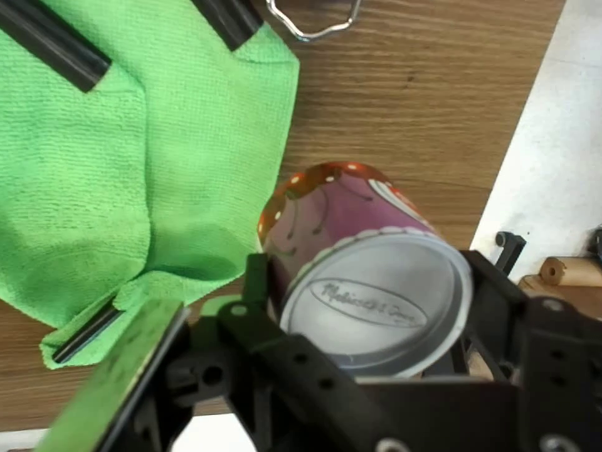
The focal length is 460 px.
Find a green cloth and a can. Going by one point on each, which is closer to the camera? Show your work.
Green cloth: at (81, 196), depth ~ 22.2 cm
Can: at (371, 281), depth ~ 15.5 cm
Depths: 15.5 < 22.2
Answer: can
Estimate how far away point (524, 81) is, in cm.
23.9
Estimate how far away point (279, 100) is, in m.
0.213
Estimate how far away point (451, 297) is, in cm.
15.9
